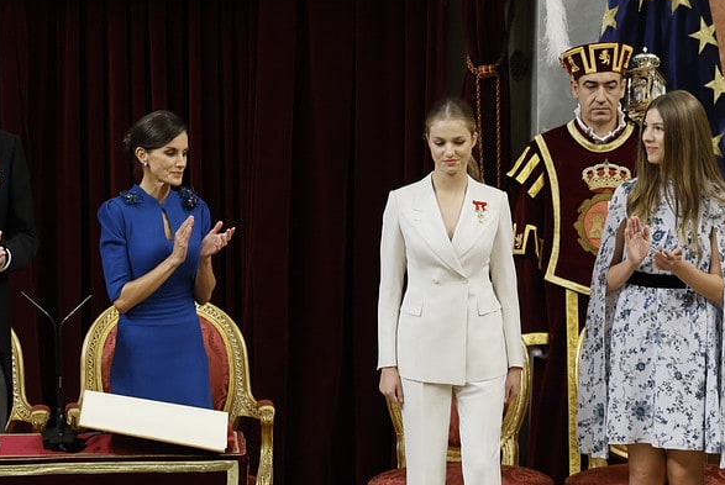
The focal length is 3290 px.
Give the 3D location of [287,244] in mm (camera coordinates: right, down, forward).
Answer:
(-295, 10, 12902)

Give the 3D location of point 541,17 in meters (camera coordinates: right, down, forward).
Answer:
(0.68, -0.85, 12.44)

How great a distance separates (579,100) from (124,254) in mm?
2155

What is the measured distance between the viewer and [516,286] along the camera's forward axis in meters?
10.9

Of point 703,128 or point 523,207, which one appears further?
point 523,207

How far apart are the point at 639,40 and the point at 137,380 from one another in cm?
269

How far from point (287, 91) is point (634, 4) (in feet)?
5.87

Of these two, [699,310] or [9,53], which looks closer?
[699,310]

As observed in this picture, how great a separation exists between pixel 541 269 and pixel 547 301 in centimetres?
18

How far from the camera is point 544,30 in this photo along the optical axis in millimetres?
12342

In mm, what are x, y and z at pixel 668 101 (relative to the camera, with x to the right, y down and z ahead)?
(910, -418, 9772)

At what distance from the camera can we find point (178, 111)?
518 inches

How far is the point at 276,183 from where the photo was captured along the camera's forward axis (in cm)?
1293

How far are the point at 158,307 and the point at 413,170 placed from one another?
312 cm

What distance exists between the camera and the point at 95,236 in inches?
516

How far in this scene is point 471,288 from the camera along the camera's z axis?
9879 millimetres

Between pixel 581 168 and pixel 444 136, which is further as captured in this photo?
pixel 581 168

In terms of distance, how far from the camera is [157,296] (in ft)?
32.9

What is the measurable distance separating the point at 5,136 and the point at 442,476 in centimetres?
169

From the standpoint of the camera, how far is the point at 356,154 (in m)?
13.1

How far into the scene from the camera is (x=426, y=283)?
9.87m
